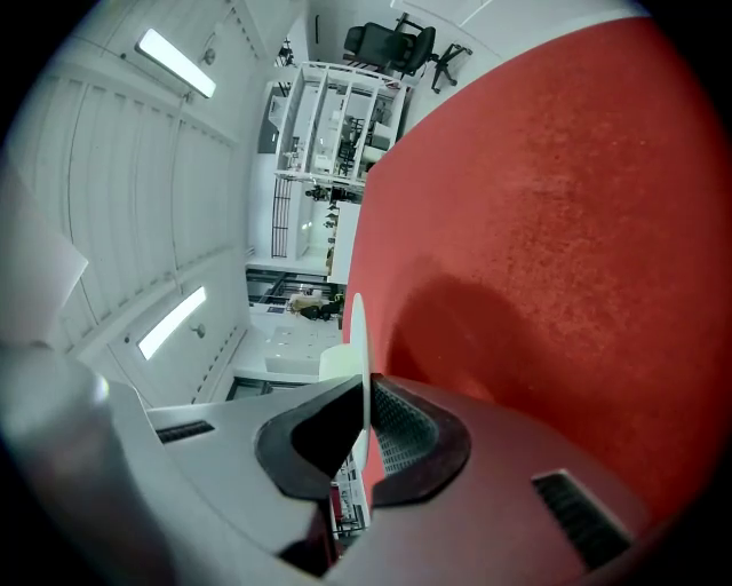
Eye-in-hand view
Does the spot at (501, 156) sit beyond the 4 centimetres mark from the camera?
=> Yes
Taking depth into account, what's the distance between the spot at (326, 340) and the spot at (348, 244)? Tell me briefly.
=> 291.4 centimetres or so.
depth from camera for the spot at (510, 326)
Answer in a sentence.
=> I'd estimate 6.4 centimetres.
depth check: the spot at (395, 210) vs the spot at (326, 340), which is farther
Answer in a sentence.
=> My answer is the spot at (326, 340).
